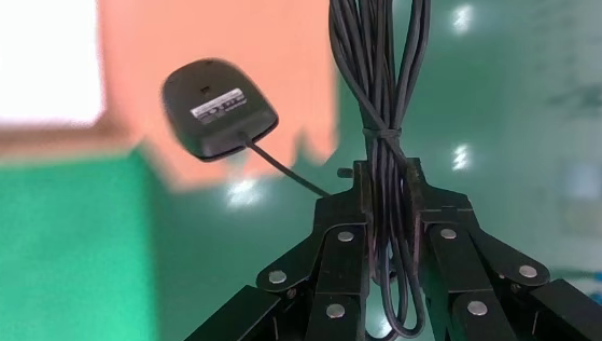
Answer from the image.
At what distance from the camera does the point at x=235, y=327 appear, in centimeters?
8.9 centimeters

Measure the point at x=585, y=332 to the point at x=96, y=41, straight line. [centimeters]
39.2 centimeters

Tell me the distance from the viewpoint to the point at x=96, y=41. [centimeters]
38.4 centimeters

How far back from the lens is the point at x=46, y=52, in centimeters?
36.7 centimeters

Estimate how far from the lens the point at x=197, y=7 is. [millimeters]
407 millimeters

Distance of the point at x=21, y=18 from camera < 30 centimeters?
no

